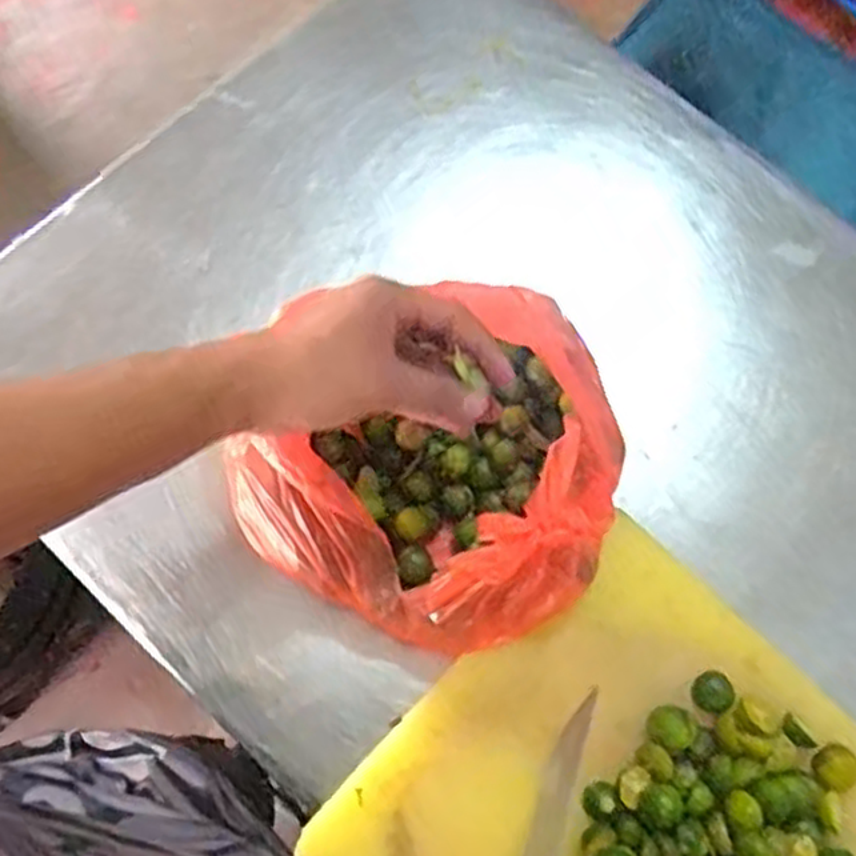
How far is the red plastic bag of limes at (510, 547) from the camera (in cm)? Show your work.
Edge pixels: (260, 557), (570, 322)
Real size ~ 25.4 cm
Size in the image = sqrt((570 - 260)**2 + (557 - 322)**2) = 389 px
Focal length ~ 880 px
Depth = focal length * real size / size in the image = 880 * 25.4 / 389 = 57.5 cm
